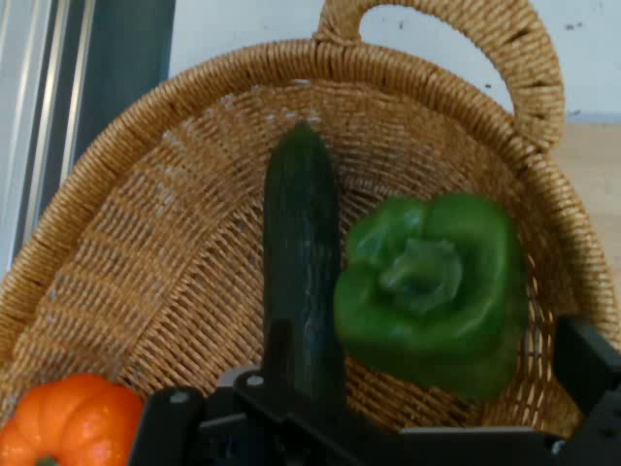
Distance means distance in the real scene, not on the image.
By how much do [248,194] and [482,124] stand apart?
0.139 metres

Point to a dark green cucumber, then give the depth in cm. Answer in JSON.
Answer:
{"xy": [303, 282], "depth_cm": 26.9}

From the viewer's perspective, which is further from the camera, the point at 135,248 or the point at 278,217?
the point at 135,248

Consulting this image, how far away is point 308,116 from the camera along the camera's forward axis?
11.77 inches

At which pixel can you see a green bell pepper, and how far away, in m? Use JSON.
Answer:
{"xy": [432, 292], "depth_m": 0.225}

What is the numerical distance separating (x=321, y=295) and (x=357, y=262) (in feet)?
0.096

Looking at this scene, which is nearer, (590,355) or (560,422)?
(590,355)

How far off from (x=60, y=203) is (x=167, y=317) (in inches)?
3.45

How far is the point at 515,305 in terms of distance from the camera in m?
0.228

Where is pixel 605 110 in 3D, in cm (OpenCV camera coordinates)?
(14.0, -5.8, 28.2)

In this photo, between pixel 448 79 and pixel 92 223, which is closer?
pixel 448 79

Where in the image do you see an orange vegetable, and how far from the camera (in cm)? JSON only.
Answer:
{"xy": [68, 427], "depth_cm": 28.5}

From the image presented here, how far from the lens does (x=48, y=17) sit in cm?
45.4

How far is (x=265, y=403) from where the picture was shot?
120 millimetres

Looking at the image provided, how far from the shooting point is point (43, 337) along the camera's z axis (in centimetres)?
31.9

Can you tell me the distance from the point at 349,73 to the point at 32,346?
8.63 inches

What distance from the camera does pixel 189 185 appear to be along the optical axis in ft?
1.075

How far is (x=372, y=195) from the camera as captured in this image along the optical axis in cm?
30.5

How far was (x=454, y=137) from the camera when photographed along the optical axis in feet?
0.858

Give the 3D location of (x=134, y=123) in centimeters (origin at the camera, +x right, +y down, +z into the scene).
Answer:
(-8.5, -5.2, 28.4)
